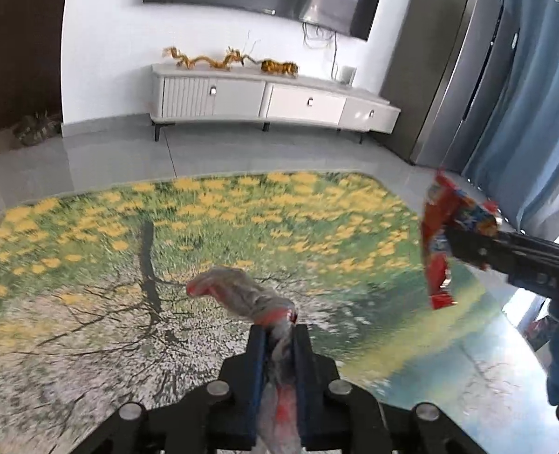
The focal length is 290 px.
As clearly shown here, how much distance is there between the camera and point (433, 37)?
161.5 centimetres

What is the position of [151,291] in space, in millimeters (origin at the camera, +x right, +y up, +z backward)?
(-105, -51, -214)

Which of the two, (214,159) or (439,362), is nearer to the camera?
(439,362)

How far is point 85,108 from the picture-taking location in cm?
135.8

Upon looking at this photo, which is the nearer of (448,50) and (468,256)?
(468,256)

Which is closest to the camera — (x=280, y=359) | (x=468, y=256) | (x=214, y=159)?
(x=280, y=359)

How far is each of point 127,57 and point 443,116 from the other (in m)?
2.194

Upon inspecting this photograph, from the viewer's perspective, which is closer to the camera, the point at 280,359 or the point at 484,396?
the point at 280,359

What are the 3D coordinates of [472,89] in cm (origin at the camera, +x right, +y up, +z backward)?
(154.5, 117.2, -173.8)

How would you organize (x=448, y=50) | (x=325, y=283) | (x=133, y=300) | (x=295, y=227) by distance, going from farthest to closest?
(x=448, y=50)
(x=295, y=227)
(x=325, y=283)
(x=133, y=300)

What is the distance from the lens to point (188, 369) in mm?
171

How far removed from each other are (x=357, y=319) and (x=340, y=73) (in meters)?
2.203

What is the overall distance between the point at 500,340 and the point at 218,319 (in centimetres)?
31.4

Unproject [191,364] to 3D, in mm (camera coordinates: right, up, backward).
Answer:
(-62, -94, -175)

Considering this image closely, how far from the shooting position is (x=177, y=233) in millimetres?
275

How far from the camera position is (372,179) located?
481 millimetres

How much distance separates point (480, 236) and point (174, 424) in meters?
0.198

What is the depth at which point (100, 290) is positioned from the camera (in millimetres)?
202

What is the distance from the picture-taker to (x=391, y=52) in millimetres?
1987

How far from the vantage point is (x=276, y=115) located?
1689 mm

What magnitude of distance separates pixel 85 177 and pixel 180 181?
1073 mm

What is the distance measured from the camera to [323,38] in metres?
1.720

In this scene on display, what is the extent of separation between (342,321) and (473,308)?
0.184 meters
